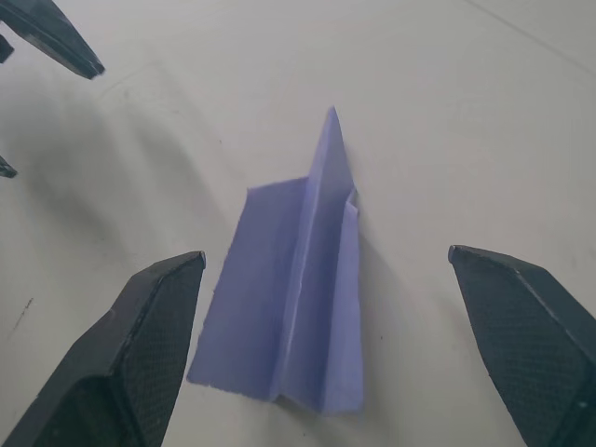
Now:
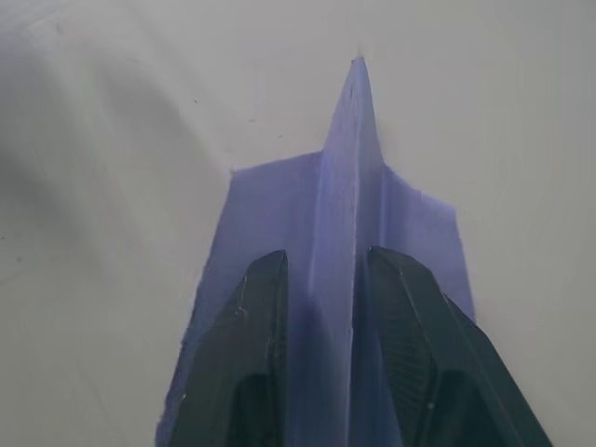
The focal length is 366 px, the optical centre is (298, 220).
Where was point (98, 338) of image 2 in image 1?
hidden
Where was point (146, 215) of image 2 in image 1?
[186, 225]
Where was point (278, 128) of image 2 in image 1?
[282, 160]
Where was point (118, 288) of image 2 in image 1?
hidden
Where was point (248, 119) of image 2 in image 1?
[260, 154]
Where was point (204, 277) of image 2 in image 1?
[224, 266]
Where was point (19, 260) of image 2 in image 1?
[103, 256]
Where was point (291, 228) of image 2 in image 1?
[282, 232]
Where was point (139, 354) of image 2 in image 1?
hidden
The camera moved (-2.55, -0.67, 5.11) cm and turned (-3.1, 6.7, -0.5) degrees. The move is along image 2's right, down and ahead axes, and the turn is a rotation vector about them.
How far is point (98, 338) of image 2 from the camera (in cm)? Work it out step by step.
Same point in image 1: hidden, so can't triangulate
Depth ~ 11.8 cm
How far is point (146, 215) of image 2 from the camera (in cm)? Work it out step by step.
Same point in image 1: (186, 225)
Lens distortion: small
Without the rotation = (186, 225) rotated by (3.1, -6.7, 0.5) degrees = (137, 204)
Parallax in y = 204 - 215 = -11 px
Pixels from centre = 204 - 220 = -16 px
Depth = (focal length * move down - pixels from centre * move ahead) / parallax = (366 * (-0.67) - (-16) * 5.11) / (-11) = (-245.22 - (-81.76)) / (-11) = -163.46 / (-11) = 14.9 cm
